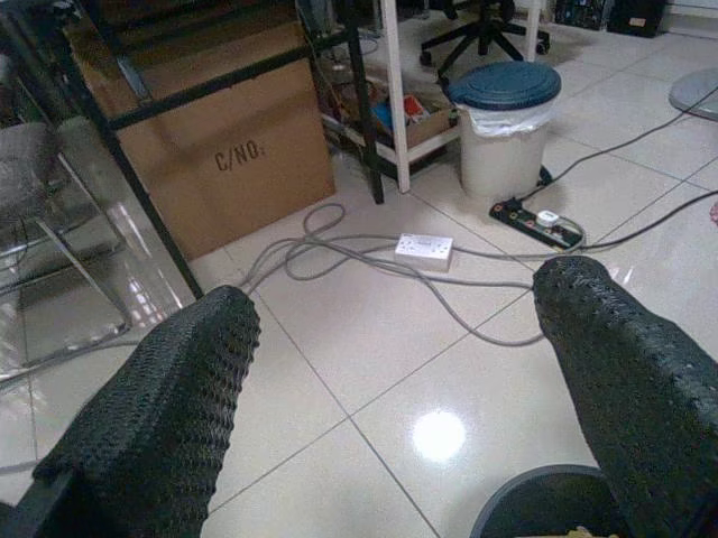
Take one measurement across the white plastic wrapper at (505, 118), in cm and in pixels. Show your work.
Actual size ~ 19.8 cm
Opposite edges: (471, 121), (553, 116)
Size in pixels = sqrt((553 - 471)**2 + (121 - 116)**2) = 82 px
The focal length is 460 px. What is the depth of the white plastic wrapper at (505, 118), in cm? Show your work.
Depth = focal length * actual size / size in pixels = 460 * 19.8 / 82 = 111.1 cm
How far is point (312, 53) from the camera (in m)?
1.04
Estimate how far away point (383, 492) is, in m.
0.79
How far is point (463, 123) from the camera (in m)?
1.18
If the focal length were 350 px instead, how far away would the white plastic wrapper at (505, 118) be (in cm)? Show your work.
Depth = focal length * actual size / size in pixels = 350 * 19.8 / 82 = 84.5 cm
